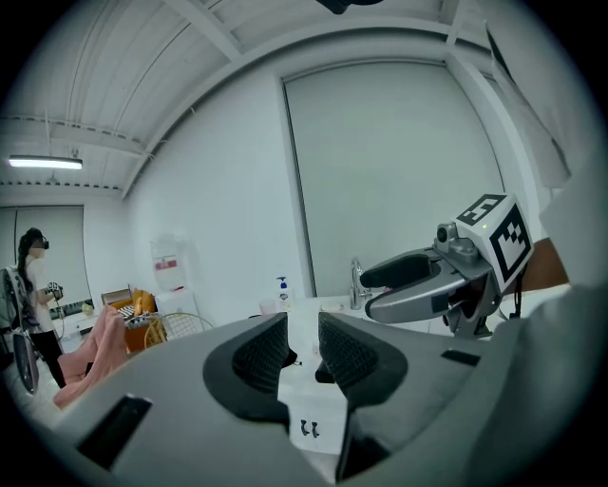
The distance between the lens and pixel (245, 219) is 839 millimetres.
The z-distance from the camera to pixel (343, 324) is 85 millimetres.
Relative to the camera, pixel (265, 224) sits at a depth of 798 millimetres.
A straight line from pixel (305, 350) to pixel (245, 219) would be 771 millimetres long.
The distance between the lens and pixel (305, 350) is 531 millimetres.
